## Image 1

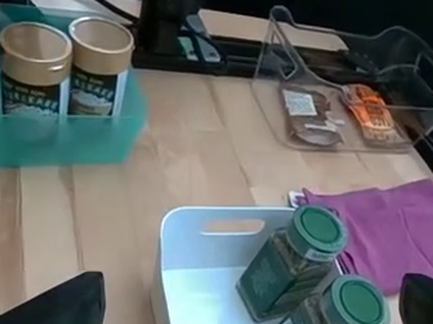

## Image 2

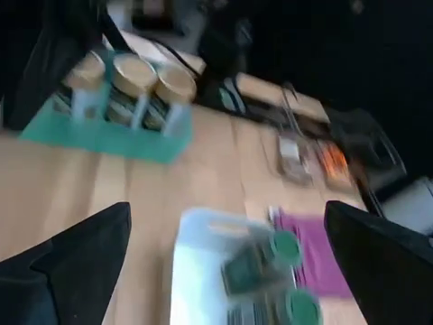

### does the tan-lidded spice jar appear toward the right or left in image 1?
Left.

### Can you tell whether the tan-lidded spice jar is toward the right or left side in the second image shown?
Left.

